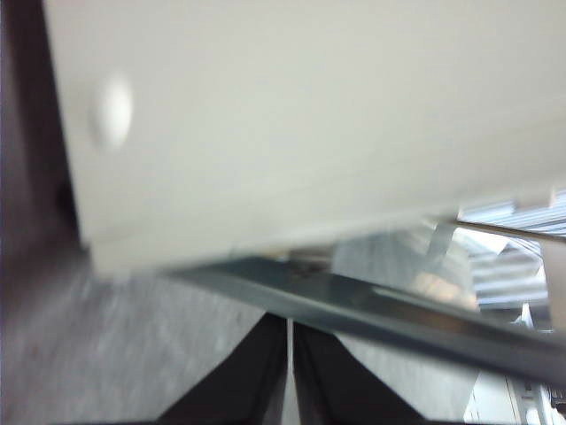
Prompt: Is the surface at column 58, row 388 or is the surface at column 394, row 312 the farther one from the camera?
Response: the surface at column 58, row 388

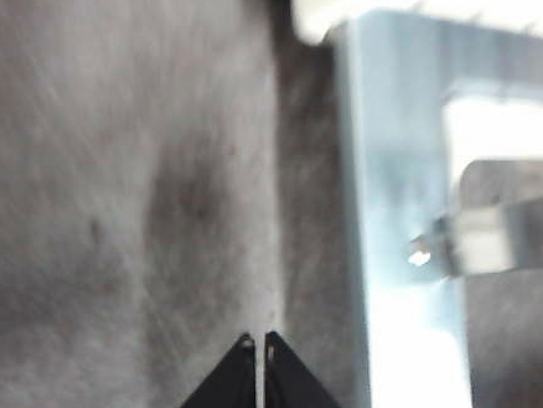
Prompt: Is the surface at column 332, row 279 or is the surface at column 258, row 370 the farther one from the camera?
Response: the surface at column 332, row 279

